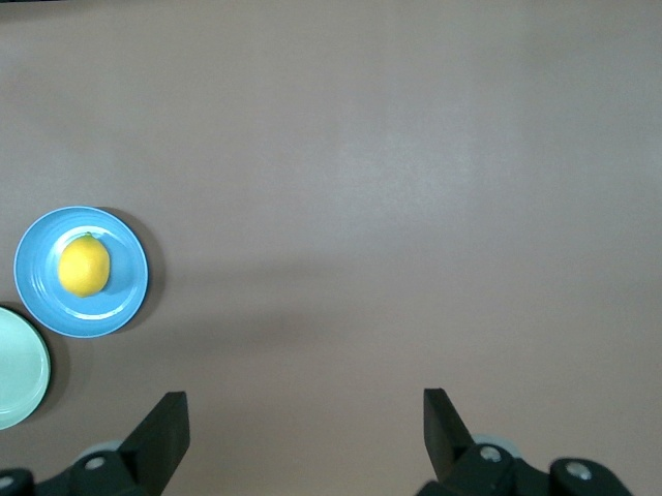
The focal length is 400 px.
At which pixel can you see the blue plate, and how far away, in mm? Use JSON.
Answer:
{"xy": [124, 291], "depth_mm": 605}

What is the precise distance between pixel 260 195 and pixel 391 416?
400mm

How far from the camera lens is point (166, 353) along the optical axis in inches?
24.47

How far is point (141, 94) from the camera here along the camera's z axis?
23.26 inches

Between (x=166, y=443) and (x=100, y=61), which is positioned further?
(x=100, y=61)

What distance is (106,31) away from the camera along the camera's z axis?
0.583 m

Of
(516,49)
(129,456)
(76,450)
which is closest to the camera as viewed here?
(129,456)

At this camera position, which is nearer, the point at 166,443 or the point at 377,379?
the point at 166,443

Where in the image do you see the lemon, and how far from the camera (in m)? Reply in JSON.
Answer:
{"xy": [83, 266], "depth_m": 0.550}

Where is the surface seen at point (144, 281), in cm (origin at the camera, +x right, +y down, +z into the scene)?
(-28.2, 4.8, 59.5)

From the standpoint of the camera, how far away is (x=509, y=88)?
588 mm

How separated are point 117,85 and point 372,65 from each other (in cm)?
38.0

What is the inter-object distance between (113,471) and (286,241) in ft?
1.683

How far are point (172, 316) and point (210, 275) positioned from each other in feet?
0.293

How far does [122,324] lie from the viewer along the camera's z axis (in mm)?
594

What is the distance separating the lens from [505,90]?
58.9 centimetres

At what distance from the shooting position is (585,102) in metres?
0.589

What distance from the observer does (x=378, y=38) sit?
58.3 cm

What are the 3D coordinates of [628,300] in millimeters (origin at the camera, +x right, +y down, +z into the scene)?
(456, 78, 612)
